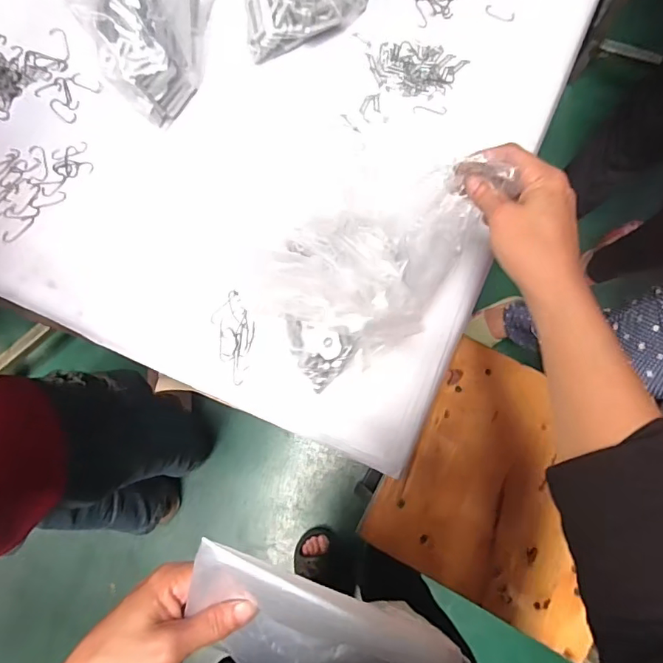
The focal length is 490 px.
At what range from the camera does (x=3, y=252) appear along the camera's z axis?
556 mm

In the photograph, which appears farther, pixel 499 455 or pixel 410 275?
pixel 499 455

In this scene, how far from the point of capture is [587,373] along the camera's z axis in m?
0.30

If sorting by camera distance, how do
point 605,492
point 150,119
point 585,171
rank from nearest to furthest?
point 605,492, point 150,119, point 585,171

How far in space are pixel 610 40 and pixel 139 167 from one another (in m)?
1.25

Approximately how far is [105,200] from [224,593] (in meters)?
0.44

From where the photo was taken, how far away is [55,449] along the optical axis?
20.37 inches

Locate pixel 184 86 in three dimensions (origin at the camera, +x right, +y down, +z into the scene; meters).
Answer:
(-0.171, -0.281, 0.577)

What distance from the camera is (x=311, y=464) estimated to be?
1232 millimetres

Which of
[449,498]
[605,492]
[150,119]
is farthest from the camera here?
[449,498]

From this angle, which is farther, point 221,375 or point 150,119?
point 150,119

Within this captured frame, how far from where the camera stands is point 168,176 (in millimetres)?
559

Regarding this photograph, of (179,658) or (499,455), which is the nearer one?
(179,658)

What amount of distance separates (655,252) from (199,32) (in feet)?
3.25

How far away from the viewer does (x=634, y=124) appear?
862mm

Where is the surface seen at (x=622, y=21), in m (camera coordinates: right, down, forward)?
(0.696, -0.736, 1.209)

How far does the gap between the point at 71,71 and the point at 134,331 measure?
33.7 cm

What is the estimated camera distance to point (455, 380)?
654mm

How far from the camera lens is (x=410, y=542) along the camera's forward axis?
1.996ft

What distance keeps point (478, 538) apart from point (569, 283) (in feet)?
1.34

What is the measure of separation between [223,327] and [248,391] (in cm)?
7.4

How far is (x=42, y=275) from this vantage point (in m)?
0.55

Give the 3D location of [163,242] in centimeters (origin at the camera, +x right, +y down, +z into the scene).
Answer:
(-18.5, -9.5, 54.4)
